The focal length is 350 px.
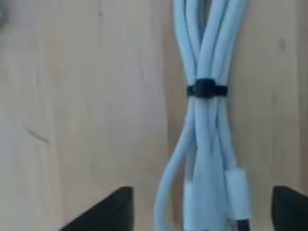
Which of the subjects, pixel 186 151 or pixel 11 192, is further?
pixel 11 192

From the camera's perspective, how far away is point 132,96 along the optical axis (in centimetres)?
13.4

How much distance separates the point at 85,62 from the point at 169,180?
0.056 metres

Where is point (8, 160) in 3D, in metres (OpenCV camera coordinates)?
(-0.061, 0.019, 0.149)

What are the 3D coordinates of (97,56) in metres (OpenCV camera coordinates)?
(-0.022, -0.022, 0.137)

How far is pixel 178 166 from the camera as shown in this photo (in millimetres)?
127

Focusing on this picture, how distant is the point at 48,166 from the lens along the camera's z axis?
144 mm

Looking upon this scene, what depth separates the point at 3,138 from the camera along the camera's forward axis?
149mm

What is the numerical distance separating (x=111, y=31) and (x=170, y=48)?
2.4 centimetres

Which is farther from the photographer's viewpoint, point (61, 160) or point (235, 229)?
point (61, 160)

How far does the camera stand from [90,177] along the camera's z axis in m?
0.140

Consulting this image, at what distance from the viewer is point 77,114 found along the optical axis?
0.459 feet

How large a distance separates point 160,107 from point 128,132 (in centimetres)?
1.6

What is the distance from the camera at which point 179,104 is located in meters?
0.130

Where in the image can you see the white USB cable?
(205, 124)

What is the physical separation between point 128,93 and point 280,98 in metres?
0.055

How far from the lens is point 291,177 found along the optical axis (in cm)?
12.1

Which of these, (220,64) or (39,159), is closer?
(220,64)
